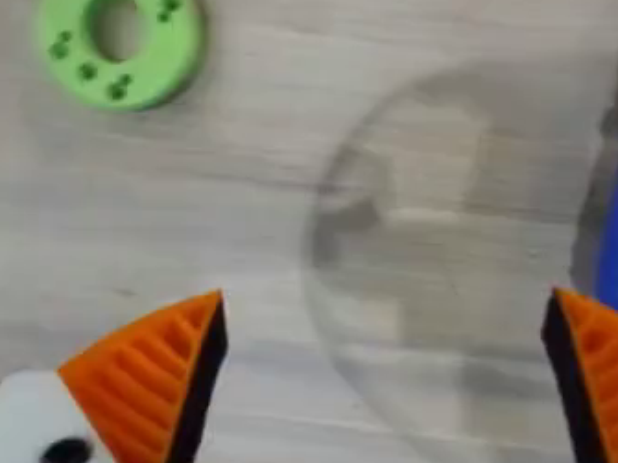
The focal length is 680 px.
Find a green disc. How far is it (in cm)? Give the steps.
Pixel: (118, 85)
Opposite edges: (37, 33), (202, 33)
Size in pixels = 202 - 37 = 165 px
Real size ≈ 9.0 cm
Depth = focal length × real size / size in pixels = 680 × 9.0 / 165 = 37.1 cm
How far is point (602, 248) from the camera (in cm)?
37.7
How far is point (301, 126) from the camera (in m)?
0.394
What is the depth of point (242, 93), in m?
0.392
